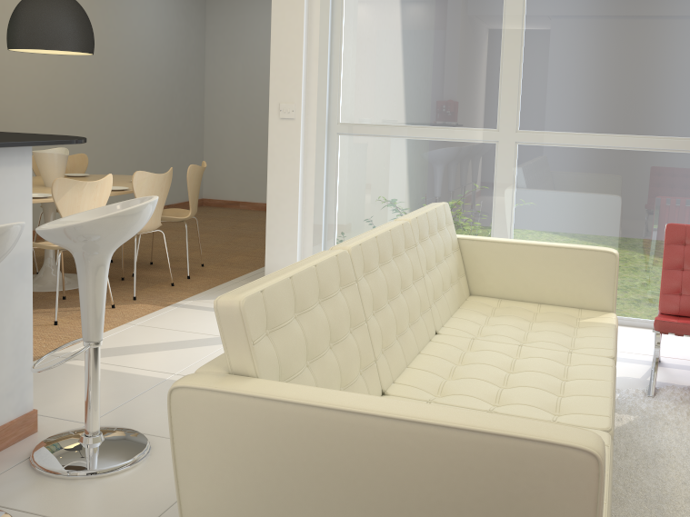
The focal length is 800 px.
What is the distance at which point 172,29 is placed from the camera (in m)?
9.72

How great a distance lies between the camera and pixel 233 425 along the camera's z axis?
6.09ft

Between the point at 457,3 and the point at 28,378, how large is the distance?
3658 millimetres

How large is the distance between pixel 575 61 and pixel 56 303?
3656 mm

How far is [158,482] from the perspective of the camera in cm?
304

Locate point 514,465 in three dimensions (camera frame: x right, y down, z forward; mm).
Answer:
(342, 417, 1654)

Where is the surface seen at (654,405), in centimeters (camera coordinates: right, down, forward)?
(150, 71, 392)

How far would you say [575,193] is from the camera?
5.36 meters

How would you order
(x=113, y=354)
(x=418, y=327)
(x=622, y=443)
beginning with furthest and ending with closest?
1. (x=113, y=354)
2. (x=622, y=443)
3. (x=418, y=327)

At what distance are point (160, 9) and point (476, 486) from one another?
8819 millimetres

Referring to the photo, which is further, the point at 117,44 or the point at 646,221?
the point at 117,44

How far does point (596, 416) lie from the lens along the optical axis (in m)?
2.58

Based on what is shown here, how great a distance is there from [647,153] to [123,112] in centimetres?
594

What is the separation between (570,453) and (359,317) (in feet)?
3.62

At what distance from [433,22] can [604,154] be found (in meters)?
1.48

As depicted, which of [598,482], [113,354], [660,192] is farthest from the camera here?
[660,192]

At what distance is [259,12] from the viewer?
10.2 meters

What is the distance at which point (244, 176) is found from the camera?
10628 mm

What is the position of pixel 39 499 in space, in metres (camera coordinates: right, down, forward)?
(-1.05, 0.82, 2.89)

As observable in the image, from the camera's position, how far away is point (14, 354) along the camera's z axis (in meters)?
3.28

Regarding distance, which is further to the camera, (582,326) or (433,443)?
(582,326)

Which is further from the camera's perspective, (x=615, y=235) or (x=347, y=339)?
(x=615, y=235)

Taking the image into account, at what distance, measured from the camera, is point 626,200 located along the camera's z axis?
5.26 meters
